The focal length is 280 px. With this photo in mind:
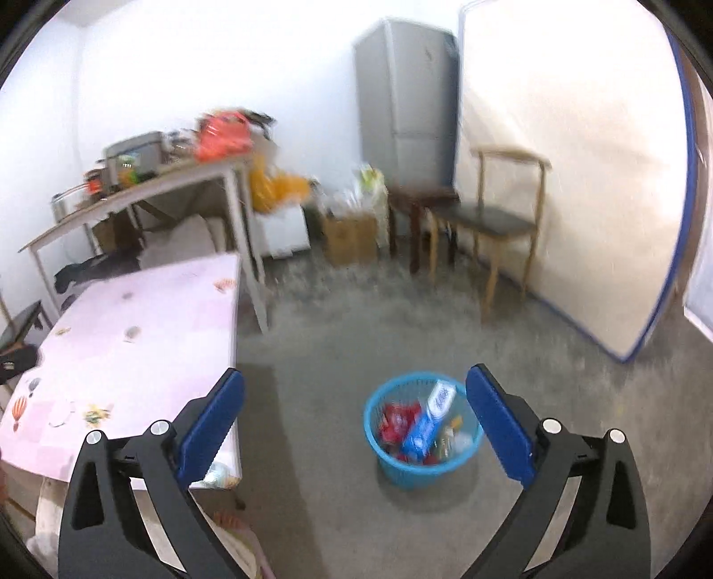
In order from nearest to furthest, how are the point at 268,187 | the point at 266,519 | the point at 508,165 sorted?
the point at 266,519 → the point at 508,165 → the point at 268,187

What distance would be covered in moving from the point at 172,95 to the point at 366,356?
7.698 ft

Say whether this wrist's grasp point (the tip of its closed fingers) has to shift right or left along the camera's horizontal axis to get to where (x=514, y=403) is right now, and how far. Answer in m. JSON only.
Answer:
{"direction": "right", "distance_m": 0.054}

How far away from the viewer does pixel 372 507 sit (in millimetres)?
513

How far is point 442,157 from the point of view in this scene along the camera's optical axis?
1.649 m

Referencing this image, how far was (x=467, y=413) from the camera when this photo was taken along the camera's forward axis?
53.0 centimetres

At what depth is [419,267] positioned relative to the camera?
1.531 metres

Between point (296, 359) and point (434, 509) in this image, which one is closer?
point (434, 509)

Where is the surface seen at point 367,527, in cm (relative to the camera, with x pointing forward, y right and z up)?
(46.9, 3.4, -54.2)

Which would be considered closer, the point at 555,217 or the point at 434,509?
the point at 434,509

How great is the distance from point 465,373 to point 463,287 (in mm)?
587

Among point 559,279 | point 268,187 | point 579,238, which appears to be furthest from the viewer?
point 268,187

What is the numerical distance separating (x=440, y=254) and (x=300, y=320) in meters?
0.998

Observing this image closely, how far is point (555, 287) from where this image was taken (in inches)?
41.09

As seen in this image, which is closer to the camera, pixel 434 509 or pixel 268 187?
pixel 434 509

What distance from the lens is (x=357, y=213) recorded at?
1532 mm

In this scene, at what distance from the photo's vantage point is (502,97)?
104.2 centimetres

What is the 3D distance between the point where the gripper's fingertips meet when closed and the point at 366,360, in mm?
854

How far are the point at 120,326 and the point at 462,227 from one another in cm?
110.1

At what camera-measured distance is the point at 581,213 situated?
0.830m

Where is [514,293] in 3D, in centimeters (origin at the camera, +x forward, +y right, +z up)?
(123.8, 83.2, 0.7)

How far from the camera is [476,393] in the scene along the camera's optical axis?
0.097 m

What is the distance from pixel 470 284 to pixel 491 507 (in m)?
1.094

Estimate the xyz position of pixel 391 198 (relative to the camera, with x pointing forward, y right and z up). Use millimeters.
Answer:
(1449, 211, 534)

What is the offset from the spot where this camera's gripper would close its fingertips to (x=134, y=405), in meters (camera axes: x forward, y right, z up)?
(0.108, -0.270, -0.101)

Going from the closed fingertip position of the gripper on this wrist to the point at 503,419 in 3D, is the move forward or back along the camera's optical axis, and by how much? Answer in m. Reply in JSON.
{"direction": "back", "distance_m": 0.055}

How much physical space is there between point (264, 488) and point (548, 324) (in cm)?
125.7
